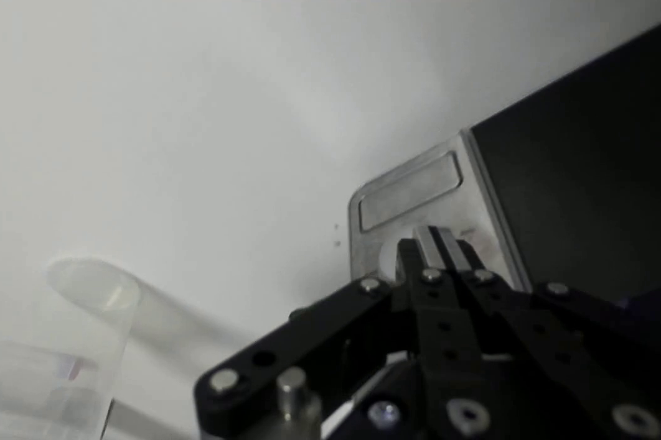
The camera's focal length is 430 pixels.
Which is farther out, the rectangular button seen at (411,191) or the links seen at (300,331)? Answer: the rectangular button
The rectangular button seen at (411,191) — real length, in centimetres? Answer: approx. 6.1 centimeters
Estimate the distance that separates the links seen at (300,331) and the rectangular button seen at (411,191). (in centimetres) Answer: approx. 14.1 centimeters
